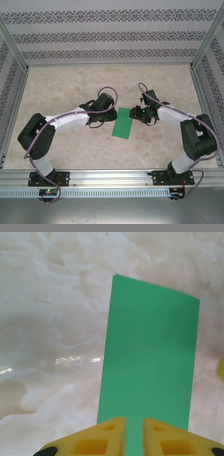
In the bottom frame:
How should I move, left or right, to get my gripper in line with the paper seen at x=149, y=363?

The answer is right.

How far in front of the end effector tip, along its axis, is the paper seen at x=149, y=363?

I'd say 9.2 centimetres.

